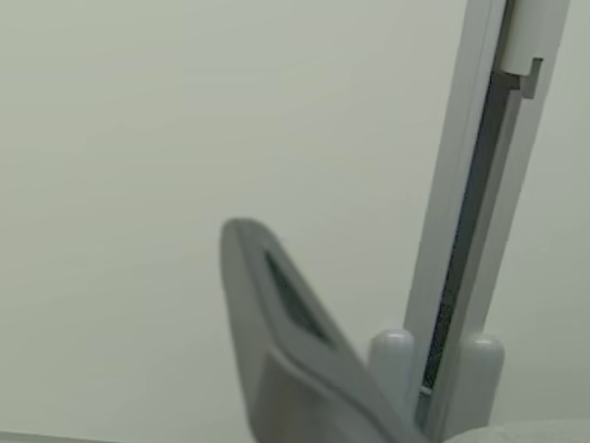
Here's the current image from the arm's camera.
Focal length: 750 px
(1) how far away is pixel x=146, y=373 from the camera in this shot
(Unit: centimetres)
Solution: 74.2 cm
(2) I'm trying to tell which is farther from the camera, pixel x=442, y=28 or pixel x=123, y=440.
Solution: pixel x=123, y=440
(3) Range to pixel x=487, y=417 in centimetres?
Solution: 79.9 cm
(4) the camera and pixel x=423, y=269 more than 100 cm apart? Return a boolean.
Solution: false
